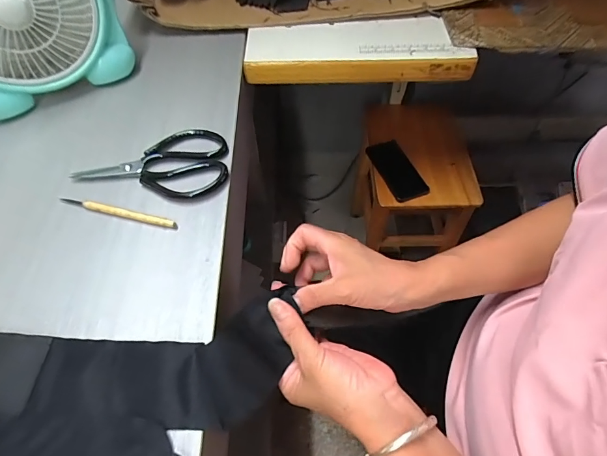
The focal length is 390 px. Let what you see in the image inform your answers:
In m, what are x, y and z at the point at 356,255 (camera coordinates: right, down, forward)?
(0.048, 0.025, 0.359)

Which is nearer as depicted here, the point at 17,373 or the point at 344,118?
the point at 17,373

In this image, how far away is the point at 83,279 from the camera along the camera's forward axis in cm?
40.3

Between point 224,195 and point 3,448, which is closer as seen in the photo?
point 3,448

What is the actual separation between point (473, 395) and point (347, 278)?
17.1 centimetres

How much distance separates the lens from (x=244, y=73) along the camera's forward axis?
60.1 centimetres

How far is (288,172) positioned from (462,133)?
0.588 m

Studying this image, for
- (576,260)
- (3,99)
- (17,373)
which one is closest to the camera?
(576,260)

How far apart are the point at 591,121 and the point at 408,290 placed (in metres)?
1.104

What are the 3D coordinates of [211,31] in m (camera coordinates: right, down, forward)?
(-0.147, -0.314, 0.629)

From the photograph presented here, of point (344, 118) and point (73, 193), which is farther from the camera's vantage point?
point (344, 118)

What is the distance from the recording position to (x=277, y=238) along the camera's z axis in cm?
101.7

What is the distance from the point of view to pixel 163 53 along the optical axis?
0.601 metres

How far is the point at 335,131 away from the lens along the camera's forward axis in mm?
1351

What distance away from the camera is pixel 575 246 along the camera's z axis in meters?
0.271

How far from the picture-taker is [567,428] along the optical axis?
25.7 centimetres

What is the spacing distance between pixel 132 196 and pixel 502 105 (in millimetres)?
1036

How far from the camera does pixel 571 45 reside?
0.580m

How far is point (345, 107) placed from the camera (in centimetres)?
126.5

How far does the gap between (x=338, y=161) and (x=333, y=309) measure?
3.593 ft

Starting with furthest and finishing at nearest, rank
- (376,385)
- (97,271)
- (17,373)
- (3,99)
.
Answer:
(3,99)
(97,271)
(17,373)
(376,385)

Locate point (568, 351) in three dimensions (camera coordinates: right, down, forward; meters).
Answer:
(0.175, 0.081, 0.259)

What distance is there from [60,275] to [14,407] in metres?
0.126
